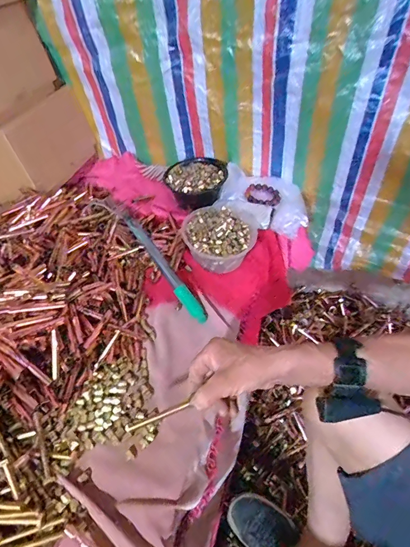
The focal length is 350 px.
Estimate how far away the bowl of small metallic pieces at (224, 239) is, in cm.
77.7
